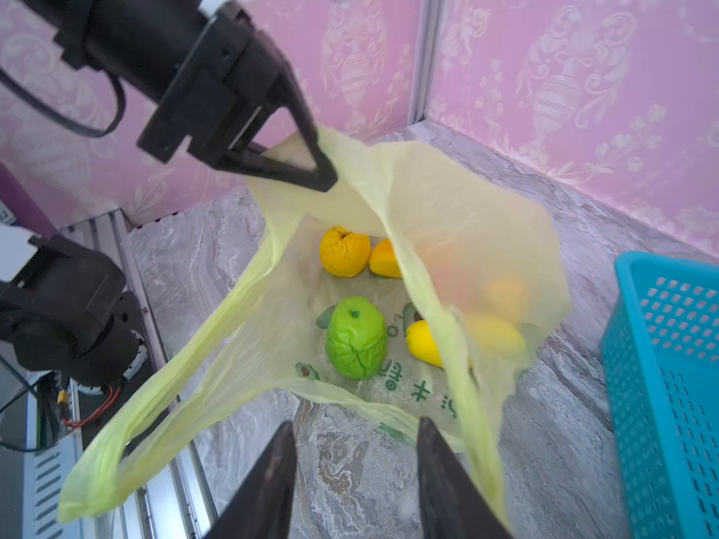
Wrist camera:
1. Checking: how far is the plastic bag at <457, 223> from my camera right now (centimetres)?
Estimated at 23.3 cm.
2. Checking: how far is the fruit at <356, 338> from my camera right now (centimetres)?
Estimated at 29.9 cm.
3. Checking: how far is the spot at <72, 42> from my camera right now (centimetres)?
Estimated at 12.6 cm.
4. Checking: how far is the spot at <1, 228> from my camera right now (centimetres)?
Estimated at 22.4 cm.
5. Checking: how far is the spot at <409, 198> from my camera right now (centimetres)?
Estimated at 20.9 cm.
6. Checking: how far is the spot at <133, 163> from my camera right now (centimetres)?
Estimated at 50.6 cm.
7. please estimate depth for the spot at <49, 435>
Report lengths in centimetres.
29.6 cm or so.
